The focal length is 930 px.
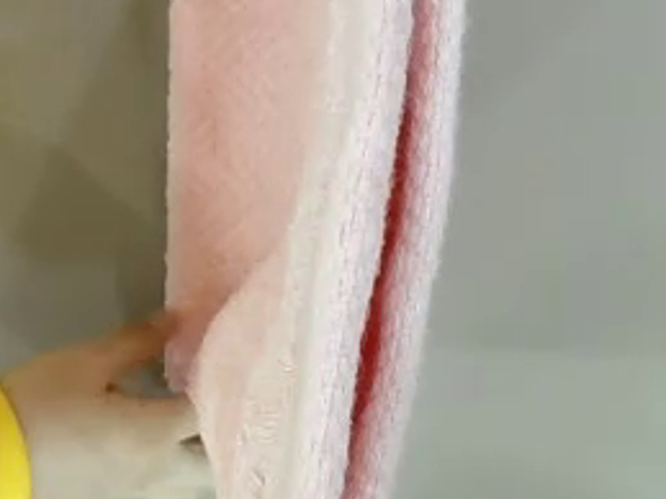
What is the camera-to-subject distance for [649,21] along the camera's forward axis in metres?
0.474

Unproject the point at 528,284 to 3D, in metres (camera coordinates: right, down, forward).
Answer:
(0.105, 0.018, 0.496)

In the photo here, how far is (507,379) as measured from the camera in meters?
0.503

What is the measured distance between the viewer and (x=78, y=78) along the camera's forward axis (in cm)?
51.4

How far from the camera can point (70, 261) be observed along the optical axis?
526mm

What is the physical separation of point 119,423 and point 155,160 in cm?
16.0

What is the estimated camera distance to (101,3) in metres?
0.508

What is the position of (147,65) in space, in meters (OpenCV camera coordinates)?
(-0.102, -0.104, 0.508)

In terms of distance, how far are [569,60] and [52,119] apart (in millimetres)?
289

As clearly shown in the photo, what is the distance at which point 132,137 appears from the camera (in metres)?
0.514

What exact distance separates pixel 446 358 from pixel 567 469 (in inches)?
3.71

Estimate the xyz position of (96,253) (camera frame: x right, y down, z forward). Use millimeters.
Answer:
(-135, 1, 524)

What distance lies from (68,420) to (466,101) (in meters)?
0.260

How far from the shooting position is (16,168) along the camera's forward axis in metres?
0.525

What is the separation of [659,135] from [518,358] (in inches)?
5.66

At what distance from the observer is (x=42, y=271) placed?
1.737ft

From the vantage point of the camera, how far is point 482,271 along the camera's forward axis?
19.64 inches
